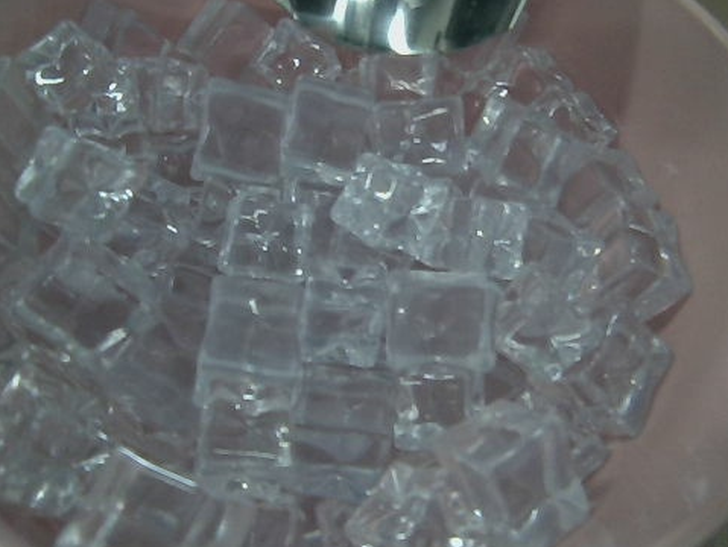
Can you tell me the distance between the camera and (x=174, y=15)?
20.4 cm

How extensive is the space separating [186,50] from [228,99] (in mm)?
28

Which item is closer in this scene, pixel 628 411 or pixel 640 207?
pixel 628 411

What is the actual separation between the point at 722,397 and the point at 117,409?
123 millimetres

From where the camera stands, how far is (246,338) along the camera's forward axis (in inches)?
6.29

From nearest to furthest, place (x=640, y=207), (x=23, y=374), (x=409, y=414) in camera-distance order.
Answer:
(x=23, y=374)
(x=409, y=414)
(x=640, y=207)

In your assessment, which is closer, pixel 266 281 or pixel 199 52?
pixel 266 281

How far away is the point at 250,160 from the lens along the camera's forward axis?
0.183 metres

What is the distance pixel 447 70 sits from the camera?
205 mm

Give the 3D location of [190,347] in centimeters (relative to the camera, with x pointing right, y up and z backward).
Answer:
(-3.9, -1.7, -16.1)

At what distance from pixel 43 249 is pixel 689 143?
0.159 m

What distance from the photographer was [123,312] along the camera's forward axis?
160 mm

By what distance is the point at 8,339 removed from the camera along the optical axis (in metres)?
0.146

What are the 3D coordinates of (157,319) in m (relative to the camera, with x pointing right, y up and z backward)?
(-0.047, -0.011, -0.162)

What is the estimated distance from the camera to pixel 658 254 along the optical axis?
6.99 inches

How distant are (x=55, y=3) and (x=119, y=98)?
3.0 cm

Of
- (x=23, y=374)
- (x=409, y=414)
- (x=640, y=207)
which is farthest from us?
(x=640, y=207)

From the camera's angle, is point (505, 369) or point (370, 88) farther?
point (370, 88)

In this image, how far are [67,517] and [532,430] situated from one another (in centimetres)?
9.0

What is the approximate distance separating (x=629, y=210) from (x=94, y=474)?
14.0cm

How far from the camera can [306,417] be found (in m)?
0.155

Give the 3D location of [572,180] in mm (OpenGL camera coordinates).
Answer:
(57, 25, -191)

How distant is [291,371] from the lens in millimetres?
157
